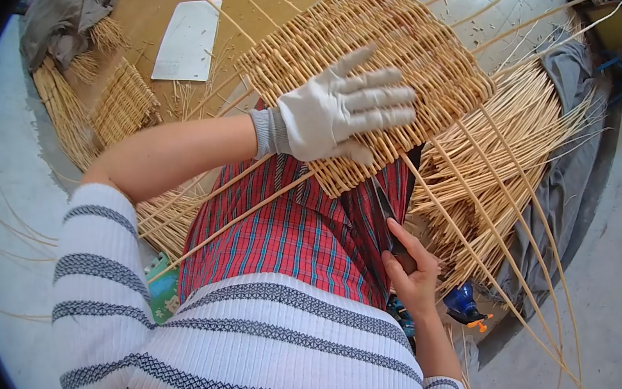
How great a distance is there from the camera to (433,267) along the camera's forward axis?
0.963 ft

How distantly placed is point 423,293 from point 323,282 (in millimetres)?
144

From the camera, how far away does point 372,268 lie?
1.230 feet

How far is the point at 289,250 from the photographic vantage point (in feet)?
1.107

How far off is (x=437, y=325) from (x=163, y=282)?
83.0 centimetres

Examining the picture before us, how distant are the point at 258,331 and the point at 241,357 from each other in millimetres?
29

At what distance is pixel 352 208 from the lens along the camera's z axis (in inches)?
13.93

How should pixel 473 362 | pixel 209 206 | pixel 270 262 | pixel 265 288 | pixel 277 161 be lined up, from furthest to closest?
pixel 473 362 > pixel 209 206 > pixel 277 161 > pixel 270 262 > pixel 265 288

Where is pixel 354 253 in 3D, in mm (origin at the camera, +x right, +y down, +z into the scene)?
(65, 89, 356)

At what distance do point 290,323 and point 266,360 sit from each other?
0.044 meters

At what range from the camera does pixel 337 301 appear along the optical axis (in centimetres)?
24.0

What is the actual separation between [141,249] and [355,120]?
0.937 metres

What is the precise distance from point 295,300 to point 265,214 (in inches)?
6.52

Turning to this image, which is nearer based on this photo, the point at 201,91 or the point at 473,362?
the point at 201,91

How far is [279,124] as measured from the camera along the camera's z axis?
10.93 inches

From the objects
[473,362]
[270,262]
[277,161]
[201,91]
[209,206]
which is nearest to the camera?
[270,262]

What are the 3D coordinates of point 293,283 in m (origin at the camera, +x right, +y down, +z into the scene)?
(-0.019, 0.090, 0.232)

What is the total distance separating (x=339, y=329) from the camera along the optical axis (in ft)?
0.676

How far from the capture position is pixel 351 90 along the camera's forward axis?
0.829 ft

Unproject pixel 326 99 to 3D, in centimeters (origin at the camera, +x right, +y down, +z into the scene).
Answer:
(1.6, -10.5, 25.2)

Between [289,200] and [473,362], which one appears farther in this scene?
[473,362]

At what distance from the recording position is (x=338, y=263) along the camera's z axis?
33.7 cm
